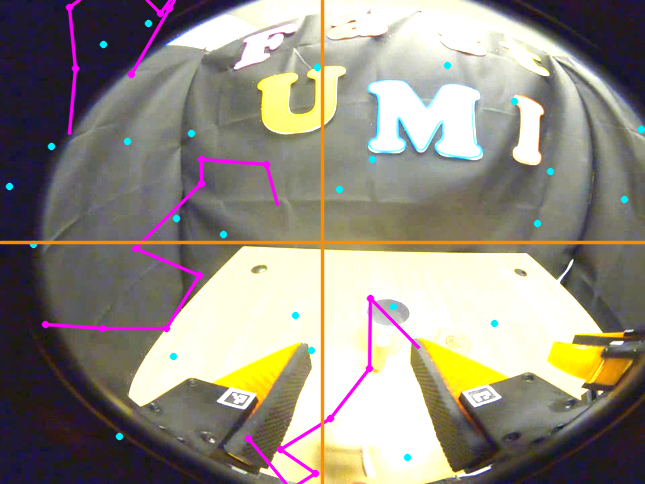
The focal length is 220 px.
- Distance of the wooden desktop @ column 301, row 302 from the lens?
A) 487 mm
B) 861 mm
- A
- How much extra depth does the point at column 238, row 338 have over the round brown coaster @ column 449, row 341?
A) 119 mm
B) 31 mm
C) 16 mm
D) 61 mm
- D
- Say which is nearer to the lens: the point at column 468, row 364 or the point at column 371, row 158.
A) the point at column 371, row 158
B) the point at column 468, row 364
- B
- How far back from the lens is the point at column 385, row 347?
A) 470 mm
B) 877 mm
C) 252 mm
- C
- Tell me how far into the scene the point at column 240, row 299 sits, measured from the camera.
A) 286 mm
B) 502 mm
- B
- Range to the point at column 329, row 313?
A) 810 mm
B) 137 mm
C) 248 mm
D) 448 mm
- D
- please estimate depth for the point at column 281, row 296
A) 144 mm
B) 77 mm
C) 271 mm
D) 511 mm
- D
